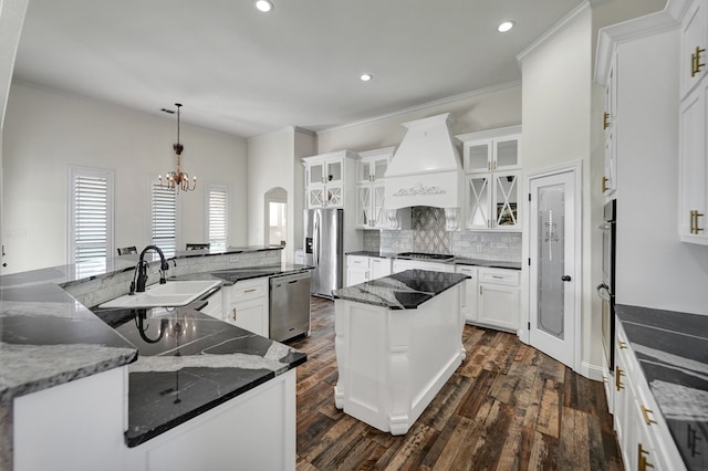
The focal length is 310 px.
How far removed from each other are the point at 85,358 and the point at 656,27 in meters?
3.14

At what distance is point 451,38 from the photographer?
3314 millimetres

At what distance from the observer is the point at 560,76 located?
3.10 meters

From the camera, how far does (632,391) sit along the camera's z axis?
146 centimetres

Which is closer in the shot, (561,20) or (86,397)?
(86,397)

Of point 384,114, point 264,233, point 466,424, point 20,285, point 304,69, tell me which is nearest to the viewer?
point 20,285

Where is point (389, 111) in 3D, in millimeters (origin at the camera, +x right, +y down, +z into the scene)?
(625, -2163, 5387)

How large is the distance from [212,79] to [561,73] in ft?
13.7

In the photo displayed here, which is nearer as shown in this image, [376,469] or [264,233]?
[376,469]

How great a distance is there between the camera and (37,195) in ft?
14.1

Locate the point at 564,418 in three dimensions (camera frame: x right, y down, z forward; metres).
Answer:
(1.51, 1.32, 2.23)

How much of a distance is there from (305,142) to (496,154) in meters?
3.77

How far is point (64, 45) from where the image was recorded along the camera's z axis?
3.43m

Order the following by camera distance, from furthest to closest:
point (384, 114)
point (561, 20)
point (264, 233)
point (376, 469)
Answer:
point (264, 233)
point (384, 114)
point (561, 20)
point (376, 469)

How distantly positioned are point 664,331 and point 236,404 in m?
2.11

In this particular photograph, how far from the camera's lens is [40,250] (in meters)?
4.34

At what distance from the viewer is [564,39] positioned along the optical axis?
3062 millimetres

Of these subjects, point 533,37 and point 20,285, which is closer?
point 20,285

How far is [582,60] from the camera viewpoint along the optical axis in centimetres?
285

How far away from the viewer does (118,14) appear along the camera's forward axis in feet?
9.62

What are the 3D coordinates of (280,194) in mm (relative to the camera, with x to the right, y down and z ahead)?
(-1853, -1045, 7809)

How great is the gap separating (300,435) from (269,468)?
3.63ft

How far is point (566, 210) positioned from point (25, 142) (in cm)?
670
